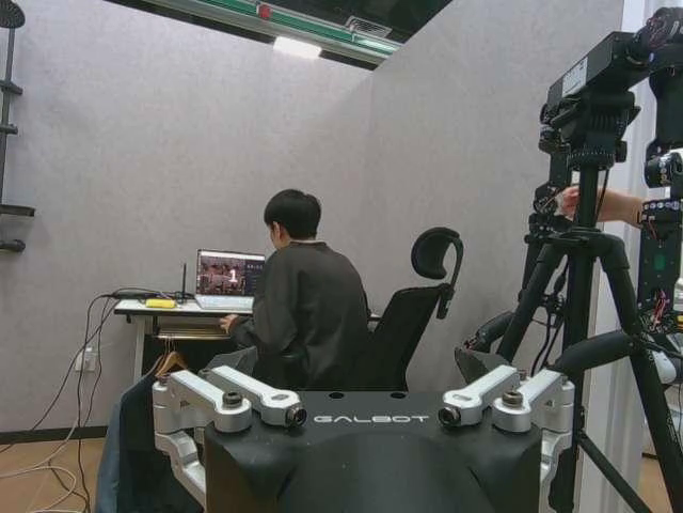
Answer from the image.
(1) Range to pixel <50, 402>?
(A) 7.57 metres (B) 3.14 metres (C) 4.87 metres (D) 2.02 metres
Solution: (D)
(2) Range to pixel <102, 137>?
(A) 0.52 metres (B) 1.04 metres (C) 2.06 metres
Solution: (C)
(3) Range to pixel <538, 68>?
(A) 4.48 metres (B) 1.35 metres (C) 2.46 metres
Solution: (B)
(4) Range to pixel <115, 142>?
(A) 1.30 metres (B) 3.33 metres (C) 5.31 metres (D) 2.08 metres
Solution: (D)
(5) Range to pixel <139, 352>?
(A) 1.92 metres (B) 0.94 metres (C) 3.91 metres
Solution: (A)
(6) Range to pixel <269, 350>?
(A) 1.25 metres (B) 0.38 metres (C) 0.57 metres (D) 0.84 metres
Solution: (A)
